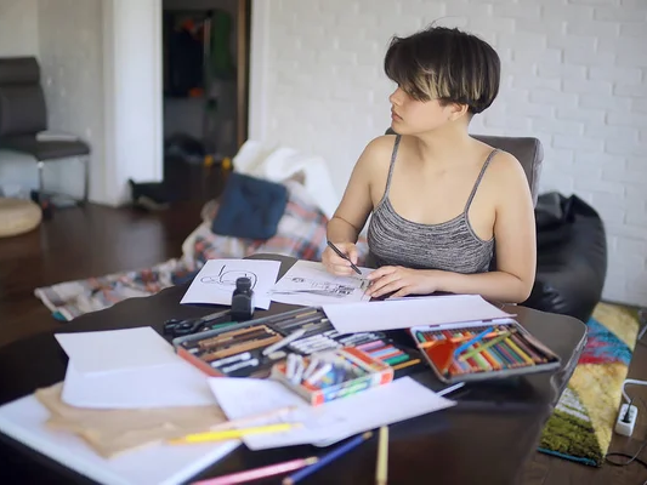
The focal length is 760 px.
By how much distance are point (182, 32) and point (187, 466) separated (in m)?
5.86

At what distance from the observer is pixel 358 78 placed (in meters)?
4.15

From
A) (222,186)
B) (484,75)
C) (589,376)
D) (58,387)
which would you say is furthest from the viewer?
(222,186)

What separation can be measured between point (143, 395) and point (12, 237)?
11.4 ft

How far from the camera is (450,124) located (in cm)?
171

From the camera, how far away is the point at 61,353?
1.17 metres

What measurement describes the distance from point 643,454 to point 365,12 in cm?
266

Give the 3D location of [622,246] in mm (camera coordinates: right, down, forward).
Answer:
(1407, 20, 3621)

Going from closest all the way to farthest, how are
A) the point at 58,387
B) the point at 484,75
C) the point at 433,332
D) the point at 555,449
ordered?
the point at 58,387, the point at 433,332, the point at 484,75, the point at 555,449

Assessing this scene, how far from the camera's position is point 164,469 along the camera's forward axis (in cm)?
88

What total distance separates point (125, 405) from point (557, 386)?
25.1 inches

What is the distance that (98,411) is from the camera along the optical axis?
99 cm

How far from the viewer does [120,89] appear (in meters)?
4.70

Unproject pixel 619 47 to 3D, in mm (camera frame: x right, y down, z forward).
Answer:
(1336, -879, 3468)

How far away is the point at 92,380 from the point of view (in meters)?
1.08

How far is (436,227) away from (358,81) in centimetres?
257

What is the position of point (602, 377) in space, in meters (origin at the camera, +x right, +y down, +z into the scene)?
(0.99, 0.48, 2.73)

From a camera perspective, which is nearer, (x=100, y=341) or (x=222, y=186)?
(x=100, y=341)

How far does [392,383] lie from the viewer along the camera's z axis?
111 centimetres

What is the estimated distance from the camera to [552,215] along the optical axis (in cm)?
342

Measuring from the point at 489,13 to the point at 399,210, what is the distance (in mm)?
2304

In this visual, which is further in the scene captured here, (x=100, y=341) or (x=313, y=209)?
(x=313, y=209)

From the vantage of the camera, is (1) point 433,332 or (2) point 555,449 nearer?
(1) point 433,332
